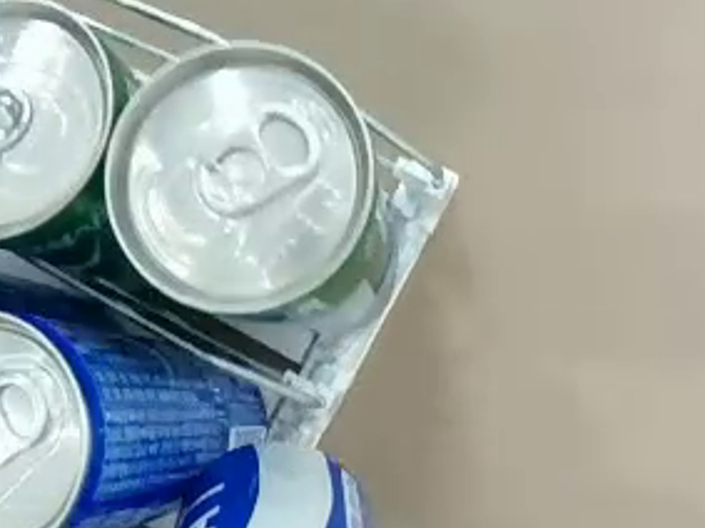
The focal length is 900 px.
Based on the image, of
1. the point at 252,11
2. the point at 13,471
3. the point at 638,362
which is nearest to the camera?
the point at 13,471

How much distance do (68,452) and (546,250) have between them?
0.635 feet

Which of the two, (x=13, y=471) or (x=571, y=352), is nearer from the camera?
(x=13, y=471)

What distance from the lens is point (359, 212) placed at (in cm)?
16.9

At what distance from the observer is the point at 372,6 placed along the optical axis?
0.32 meters

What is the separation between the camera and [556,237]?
12.07 inches

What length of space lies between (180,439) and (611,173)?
185 millimetres

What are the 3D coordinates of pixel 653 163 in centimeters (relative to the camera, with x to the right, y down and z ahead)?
(10.7, -3.8, 30.7)

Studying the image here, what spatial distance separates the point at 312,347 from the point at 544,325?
8.0cm

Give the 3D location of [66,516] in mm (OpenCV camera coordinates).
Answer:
(-54, 47, 159)

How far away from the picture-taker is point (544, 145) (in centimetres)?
31.0

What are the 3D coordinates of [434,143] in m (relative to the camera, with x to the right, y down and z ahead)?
(0.029, -0.043, 0.313)

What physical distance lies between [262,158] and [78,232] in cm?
4.6

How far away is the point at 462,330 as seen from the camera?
0.31 metres

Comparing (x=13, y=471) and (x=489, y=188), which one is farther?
(x=489, y=188)

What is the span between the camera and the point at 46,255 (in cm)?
19.2

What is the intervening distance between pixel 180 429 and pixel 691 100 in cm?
21.8

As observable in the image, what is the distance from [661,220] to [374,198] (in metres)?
0.17

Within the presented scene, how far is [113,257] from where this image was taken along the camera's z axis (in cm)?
20.4

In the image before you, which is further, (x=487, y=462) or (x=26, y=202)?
(x=487, y=462)

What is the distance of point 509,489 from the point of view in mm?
299

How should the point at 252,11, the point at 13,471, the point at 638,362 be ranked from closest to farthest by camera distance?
the point at 13,471 < the point at 638,362 < the point at 252,11

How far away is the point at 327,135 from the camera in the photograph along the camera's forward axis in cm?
17.1
